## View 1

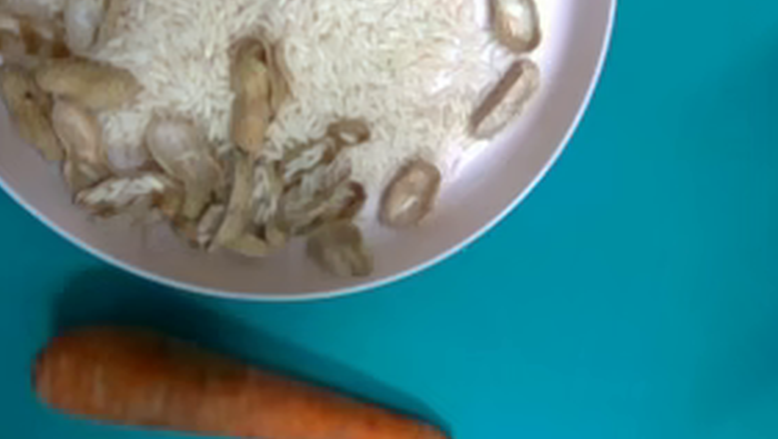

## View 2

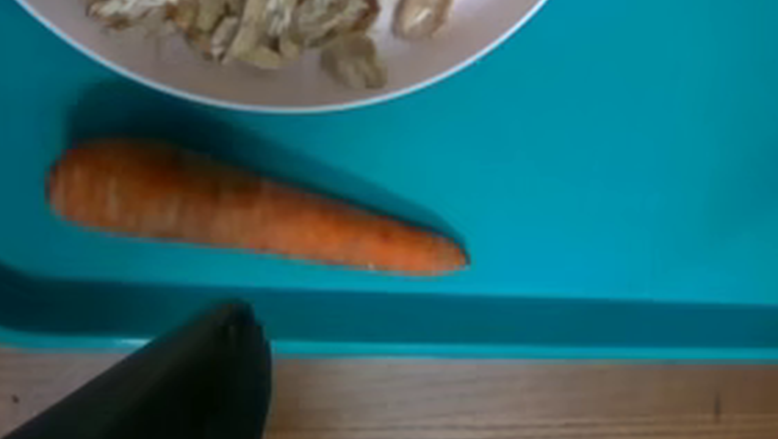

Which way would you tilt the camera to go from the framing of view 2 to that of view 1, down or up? up
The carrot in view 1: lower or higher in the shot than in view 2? lower
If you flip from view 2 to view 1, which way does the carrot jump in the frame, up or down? down
